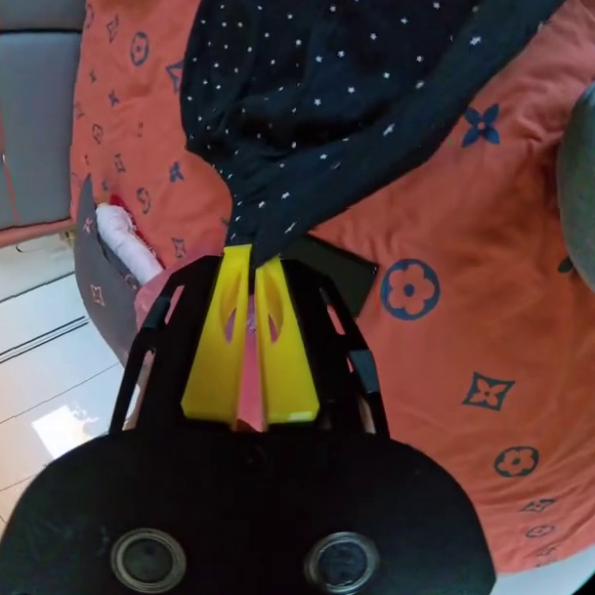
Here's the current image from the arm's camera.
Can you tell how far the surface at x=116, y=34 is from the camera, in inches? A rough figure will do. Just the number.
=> 12
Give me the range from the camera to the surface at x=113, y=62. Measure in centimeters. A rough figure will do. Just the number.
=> 35
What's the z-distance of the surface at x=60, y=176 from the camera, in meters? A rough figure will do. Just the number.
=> 0.72
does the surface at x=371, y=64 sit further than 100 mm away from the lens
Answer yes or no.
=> Yes.
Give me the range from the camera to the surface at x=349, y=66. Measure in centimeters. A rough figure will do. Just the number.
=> 18
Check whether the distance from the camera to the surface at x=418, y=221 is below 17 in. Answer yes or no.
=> Yes.
